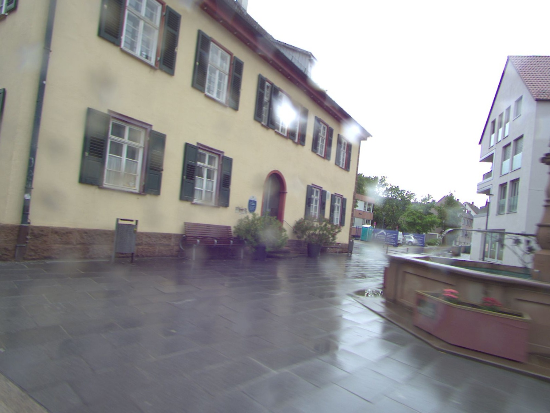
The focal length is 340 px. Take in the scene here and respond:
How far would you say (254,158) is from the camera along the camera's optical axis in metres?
12.1

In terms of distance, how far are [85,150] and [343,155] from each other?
14259 millimetres

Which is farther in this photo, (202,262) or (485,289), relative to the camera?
(202,262)

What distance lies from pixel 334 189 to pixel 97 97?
1272 cm

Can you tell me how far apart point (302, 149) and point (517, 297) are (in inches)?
440

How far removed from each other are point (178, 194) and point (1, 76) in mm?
4286

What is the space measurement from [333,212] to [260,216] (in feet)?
21.3

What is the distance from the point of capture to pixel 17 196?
6336 millimetres

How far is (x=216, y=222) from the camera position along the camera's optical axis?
1065cm

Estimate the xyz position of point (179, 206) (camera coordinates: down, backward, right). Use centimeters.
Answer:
(0, -943, -263)

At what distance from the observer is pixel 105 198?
771cm

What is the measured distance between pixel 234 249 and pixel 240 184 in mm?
2095

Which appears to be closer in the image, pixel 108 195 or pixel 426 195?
pixel 108 195

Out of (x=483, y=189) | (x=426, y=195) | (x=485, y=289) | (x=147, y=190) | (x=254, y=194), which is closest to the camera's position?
(x=485, y=289)

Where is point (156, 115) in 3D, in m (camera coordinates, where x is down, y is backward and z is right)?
(-2.22, -8.75, -2.99)

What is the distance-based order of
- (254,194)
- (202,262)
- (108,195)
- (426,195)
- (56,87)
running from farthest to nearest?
(426,195)
(254,194)
(202,262)
(108,195)
(56,87)

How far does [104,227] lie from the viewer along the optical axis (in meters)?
7.70

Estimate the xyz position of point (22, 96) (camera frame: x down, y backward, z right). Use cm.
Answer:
(-192, -637, -460)

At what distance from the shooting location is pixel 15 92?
21.3 feet

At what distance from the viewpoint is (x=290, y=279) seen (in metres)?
14.4

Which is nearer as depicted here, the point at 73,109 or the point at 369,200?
the point at 73,109

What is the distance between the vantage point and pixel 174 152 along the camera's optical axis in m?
9.24

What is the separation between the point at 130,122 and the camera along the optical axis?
8.17 metres
